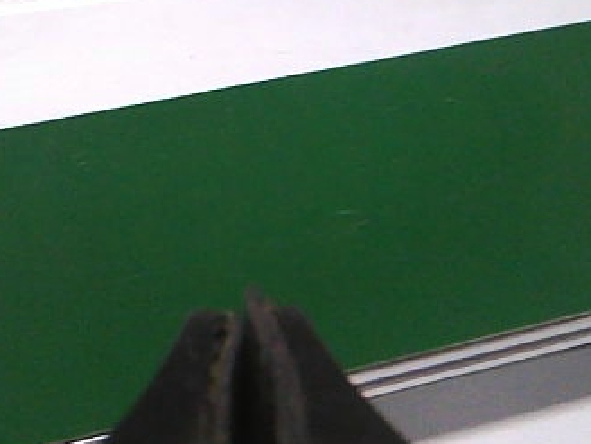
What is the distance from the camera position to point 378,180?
1.197 feet

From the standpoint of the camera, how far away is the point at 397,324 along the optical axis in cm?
32.3

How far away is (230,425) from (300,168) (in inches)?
10.79

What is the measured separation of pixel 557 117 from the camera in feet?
1.286

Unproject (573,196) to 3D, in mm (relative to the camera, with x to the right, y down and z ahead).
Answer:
(112, -11, 364)

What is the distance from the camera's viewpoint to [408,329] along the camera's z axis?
32.2cm

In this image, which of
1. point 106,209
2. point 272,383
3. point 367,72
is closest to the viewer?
point 272,383

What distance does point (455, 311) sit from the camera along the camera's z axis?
12.91 inches

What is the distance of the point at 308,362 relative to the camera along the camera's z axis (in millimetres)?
101

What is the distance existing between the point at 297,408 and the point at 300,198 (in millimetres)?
269

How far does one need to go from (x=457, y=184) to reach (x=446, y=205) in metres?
0.013

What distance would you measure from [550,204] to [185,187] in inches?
5.76

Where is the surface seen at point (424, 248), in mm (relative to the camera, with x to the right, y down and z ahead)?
(49, 10, 344)

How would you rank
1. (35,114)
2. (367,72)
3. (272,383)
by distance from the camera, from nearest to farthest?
(272,383) → (367,72) → (35,114)

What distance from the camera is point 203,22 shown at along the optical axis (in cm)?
52.7

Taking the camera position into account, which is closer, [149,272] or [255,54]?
[149,272]

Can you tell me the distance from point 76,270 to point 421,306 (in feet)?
0.423

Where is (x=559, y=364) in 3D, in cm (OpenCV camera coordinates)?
(10.1, 5.4, 35.4)

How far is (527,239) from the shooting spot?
350mm

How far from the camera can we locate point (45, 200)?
0.349 m

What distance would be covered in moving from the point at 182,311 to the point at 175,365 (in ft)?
0.732

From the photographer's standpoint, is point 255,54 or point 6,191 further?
point 255,54
